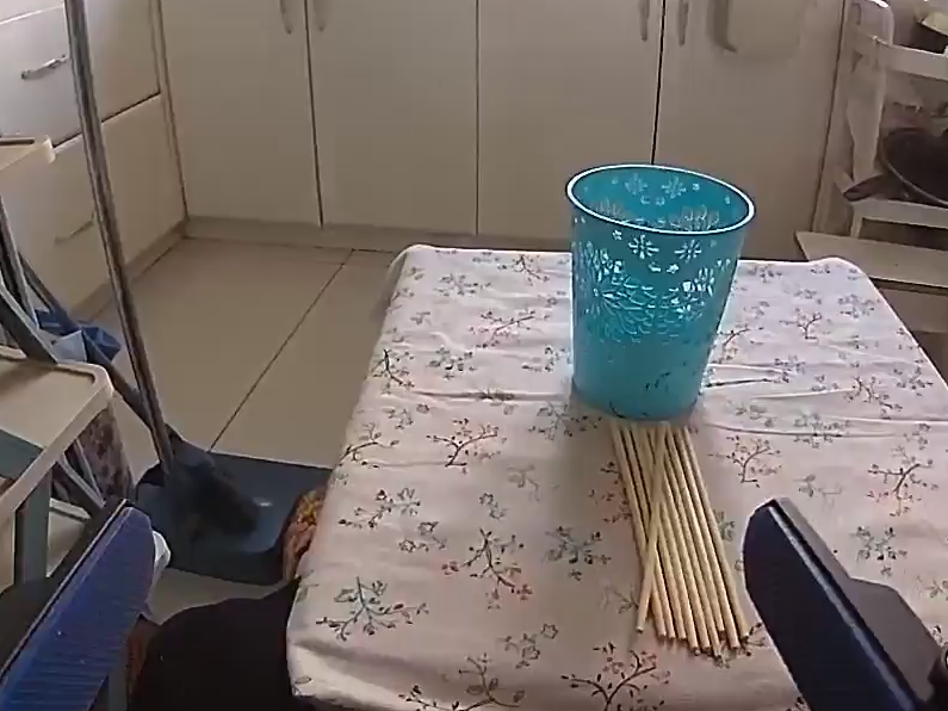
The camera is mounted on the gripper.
Question: To centre the teal basket located at x=651, y=232 in the frame, would a right or left pan of the camera help?
[1] left
[2] right
Answer: 2

Question: If you stood where the camera is, facing the same way, which way, right or left, would you turn your head to look straight at the teal basket located at x=651, y=232?
[1] right
[2] left
Answer: 1

